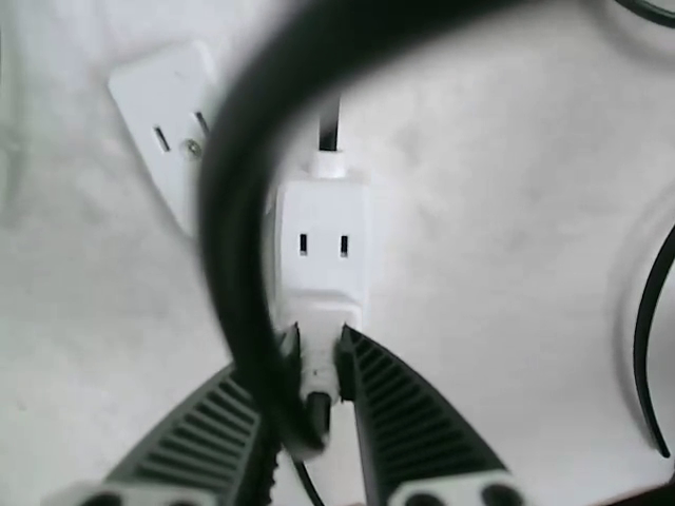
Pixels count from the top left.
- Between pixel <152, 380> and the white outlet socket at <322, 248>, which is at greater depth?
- pixel <152, 380>
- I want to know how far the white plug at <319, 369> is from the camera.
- 12.4 cm
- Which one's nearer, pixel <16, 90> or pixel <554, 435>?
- pixel <16, 90>
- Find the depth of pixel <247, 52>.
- 13.8 cm
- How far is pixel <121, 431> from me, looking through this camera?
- 19.9 cm
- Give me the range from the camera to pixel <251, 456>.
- 8.9 cm
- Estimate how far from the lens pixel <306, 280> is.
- 14.5 cm
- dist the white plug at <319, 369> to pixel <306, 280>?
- 3.1 cm
